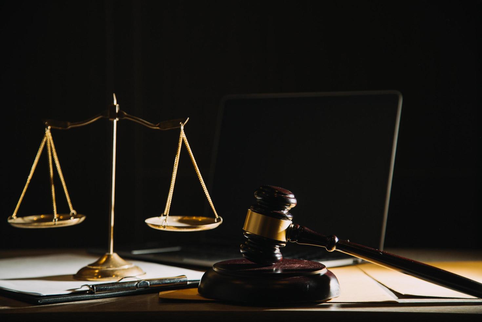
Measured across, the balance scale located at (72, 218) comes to 18 centimeters.
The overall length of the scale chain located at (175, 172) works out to 10 centimeters.
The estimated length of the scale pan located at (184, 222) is 7 centimeters.
